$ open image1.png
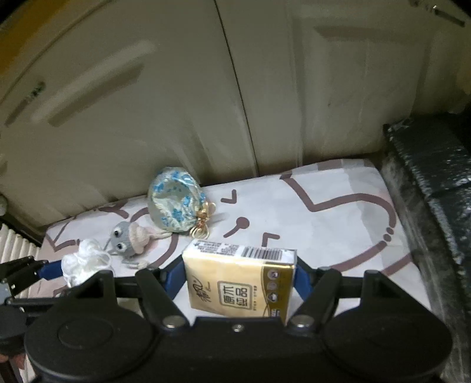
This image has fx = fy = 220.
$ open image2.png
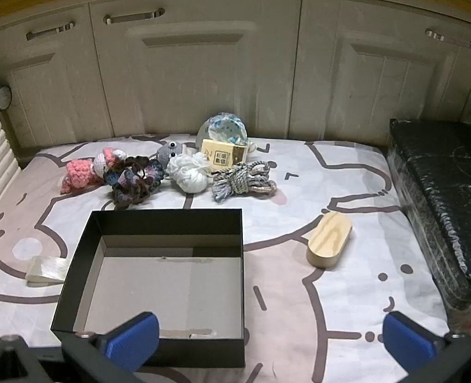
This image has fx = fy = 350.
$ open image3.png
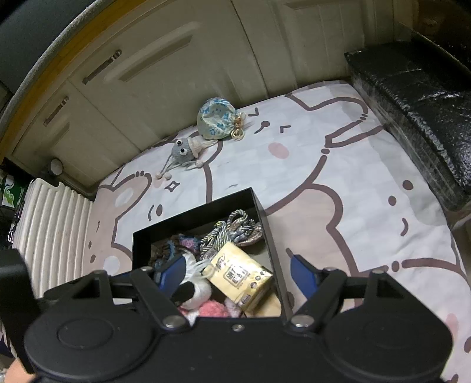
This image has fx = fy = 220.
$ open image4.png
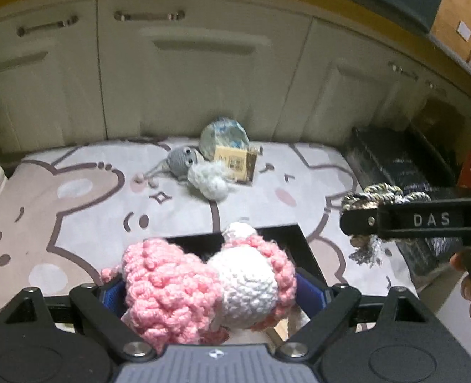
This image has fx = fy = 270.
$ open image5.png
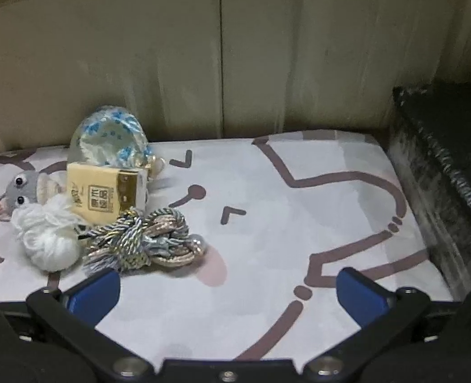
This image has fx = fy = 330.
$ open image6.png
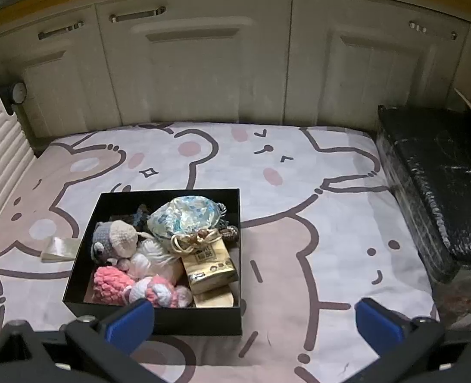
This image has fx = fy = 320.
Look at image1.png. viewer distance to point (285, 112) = 242 millimeters.
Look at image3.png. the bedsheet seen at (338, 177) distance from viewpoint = 308 millimeters.
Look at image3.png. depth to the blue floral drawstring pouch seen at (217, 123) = 424 millimeters.
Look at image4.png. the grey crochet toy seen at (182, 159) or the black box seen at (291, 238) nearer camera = The black box.
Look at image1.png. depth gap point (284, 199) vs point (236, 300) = 171 millimeters.
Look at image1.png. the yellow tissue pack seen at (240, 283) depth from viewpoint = 117 millimeters.
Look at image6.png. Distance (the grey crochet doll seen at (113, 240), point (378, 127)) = 507 millimeters.
